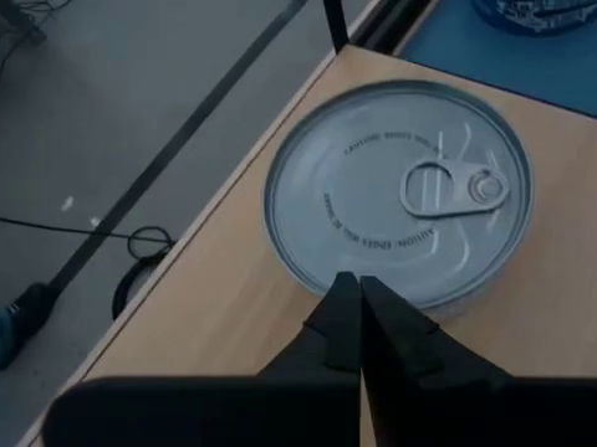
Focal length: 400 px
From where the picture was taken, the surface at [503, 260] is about 11.0 cm away.
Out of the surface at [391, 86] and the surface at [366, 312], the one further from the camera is the surface at [391, 86].
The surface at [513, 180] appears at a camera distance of 11.8 cm.
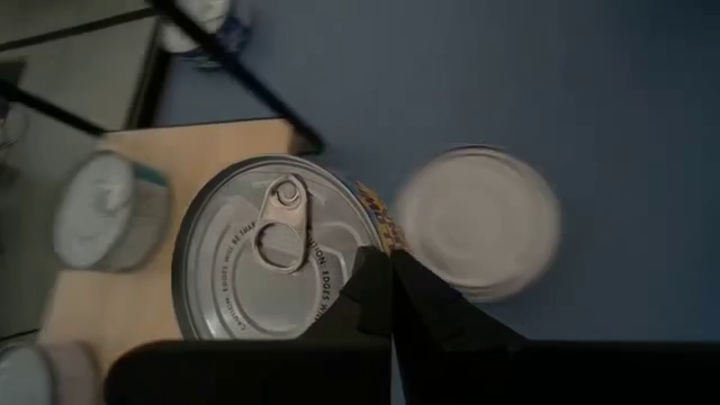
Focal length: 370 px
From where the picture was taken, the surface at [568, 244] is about 20.3 cm away.
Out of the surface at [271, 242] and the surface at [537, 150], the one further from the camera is the surface at [537, 150].
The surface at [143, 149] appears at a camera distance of 29.0 cm.
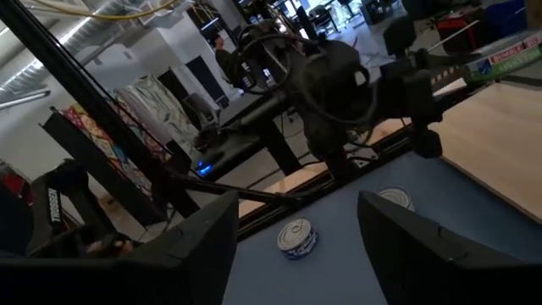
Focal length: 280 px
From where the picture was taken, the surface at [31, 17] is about 48.0 cm away.
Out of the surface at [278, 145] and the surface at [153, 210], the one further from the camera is the surface at [153, 210].
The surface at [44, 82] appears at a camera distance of 338.8 cm.
